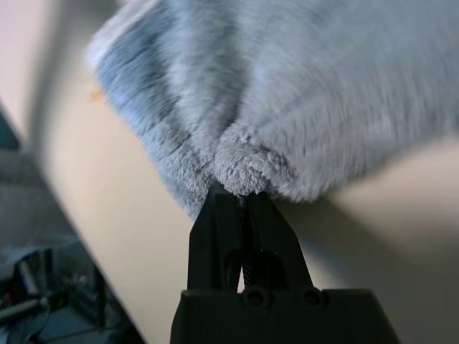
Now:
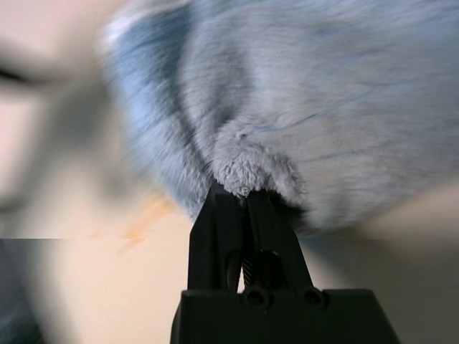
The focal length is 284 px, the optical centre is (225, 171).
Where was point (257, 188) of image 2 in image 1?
moved
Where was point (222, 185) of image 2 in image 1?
moved
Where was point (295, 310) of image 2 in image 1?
on the gripper
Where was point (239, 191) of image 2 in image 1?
moved
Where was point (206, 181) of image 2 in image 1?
moved
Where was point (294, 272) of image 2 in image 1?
on the gripper
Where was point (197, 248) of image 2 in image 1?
on the gripper
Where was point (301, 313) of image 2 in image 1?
on the gripper
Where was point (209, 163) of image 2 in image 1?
moved
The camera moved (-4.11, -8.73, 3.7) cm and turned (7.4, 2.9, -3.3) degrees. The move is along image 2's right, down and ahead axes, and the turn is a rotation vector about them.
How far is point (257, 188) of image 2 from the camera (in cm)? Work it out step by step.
Match in image 1: it moved, so can't triangulate
Depth by eye ≈ 11.0 cm
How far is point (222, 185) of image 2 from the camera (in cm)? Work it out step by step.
Match in image 1: it moved, so can't triangulate
Depth by eye ≈ 11.6 cm
